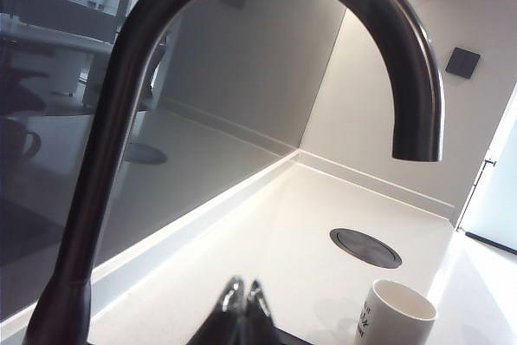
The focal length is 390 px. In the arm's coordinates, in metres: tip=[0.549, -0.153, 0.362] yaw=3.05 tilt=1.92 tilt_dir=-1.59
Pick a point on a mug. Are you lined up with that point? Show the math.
Mug: at (394, 315)
Where the gripper would land if lowered straight down: below the image
Error right in the image ≈ 0.191 m
Error up in the image ≈ 0.353 m
Image right, in the arm's axes = (cos(yaw), sin(yaw)) = (cos(3.05), sin(3.05)) = (-0.996, 0.091)
Image up, in the arm's axes = (-sin(yaw), cos(yaw)) = (-0.091, -0.996)
Move = error right × image right + error up × image up = 0.191 × (-0.996, 0.091) + 0.353 × (-0.091, -0.996) = (-0.222, -0.334) m
Goal = tip + move = (0.549, -0.153) + (-0.222, -0.334) = (0.327, -0.487) m
Distance to move = √((-0.222)² + (-0.334)²) = 0.401 m
Lined up (within 0.02 m)? 0.401 ≥ 0.02, so no
